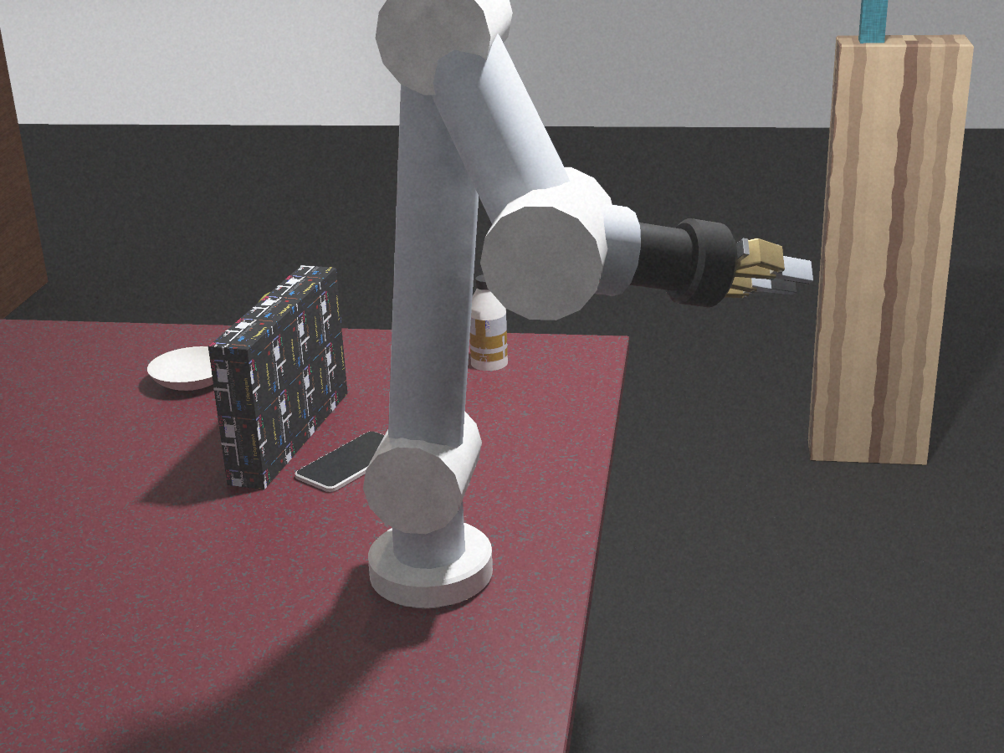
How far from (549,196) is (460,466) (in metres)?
0.37

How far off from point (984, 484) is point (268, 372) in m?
2.17

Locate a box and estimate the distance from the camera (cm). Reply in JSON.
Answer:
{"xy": [279, 375], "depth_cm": 174.8}

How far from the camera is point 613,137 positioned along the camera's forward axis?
20.365 ft

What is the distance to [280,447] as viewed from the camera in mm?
1773

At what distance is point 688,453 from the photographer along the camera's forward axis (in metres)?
3.49

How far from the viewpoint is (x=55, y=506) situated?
171.8cm

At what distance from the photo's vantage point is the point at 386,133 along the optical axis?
640.7 cm

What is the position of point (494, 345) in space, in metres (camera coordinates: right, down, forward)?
(-0.012, -0.045, 2.023)

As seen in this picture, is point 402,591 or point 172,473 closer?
point 402,591

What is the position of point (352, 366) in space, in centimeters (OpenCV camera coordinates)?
(-22.7, -1.6, 207.1)

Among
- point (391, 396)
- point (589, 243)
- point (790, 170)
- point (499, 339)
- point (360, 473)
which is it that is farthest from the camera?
point (790, 170)

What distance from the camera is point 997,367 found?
388.7 cm

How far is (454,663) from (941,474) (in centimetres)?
225.3

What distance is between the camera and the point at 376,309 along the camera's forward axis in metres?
4.44

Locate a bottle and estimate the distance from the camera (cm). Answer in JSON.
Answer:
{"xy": [488, 330], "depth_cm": 201.0}

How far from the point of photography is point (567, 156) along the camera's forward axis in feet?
19.57

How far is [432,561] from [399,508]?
8.4cm

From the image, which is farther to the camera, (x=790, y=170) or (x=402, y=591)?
(x=790, y=170)
